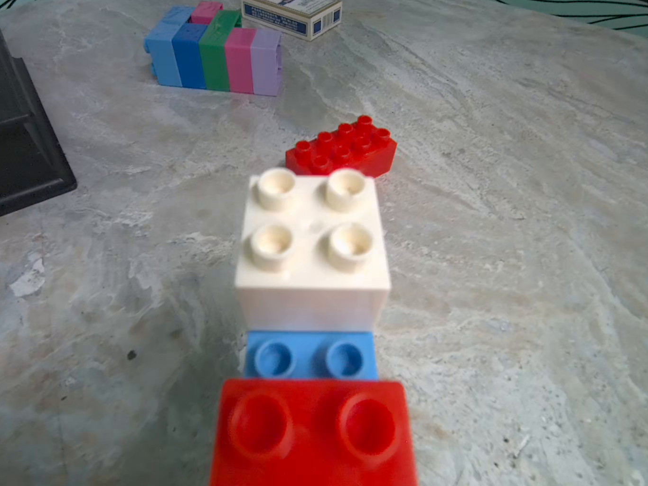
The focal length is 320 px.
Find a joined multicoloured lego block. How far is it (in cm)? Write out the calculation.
Pixel: (204, 52)
Endpoints: (145, 39), (281, 52)
Size in pixels = sqrt((281 - 145)^2 + (52 - 39)^2) = 137 px
True size ≈ 10.2 cm
Depth = focal length * true size / size in pixels = 320 * 10.2 / 137 = 23.8 cm
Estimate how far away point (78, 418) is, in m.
0.125
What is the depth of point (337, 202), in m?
0.077
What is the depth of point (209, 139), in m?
0.226
